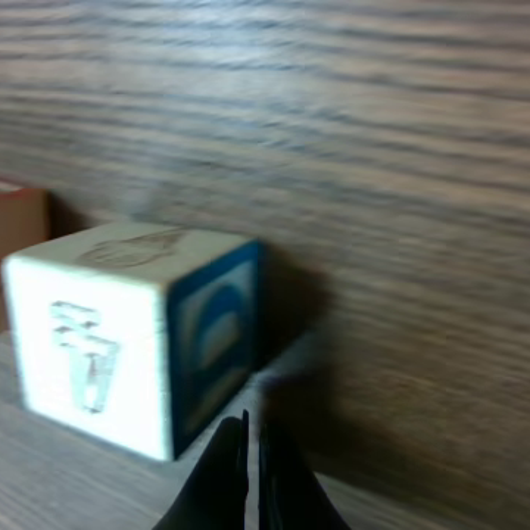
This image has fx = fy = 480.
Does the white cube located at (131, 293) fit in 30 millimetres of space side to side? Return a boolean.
false

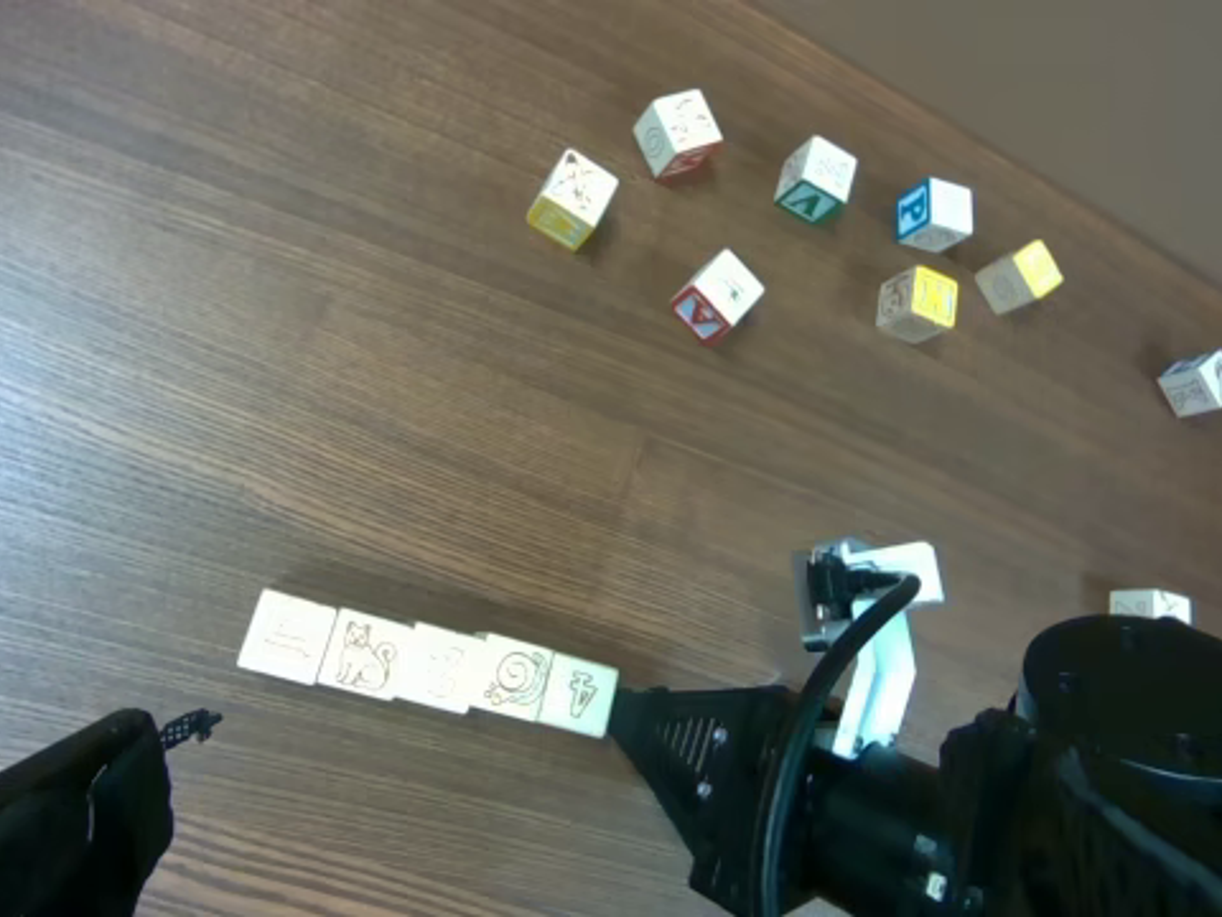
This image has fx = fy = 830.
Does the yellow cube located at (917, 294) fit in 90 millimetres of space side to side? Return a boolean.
true

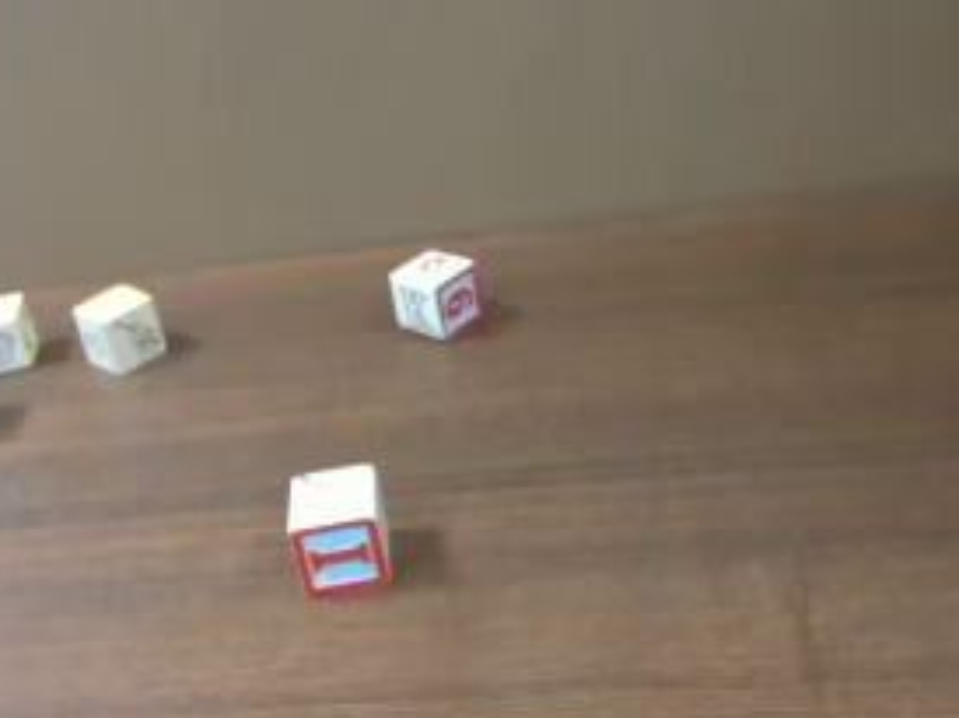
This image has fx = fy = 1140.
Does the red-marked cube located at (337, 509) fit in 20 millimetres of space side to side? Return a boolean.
false

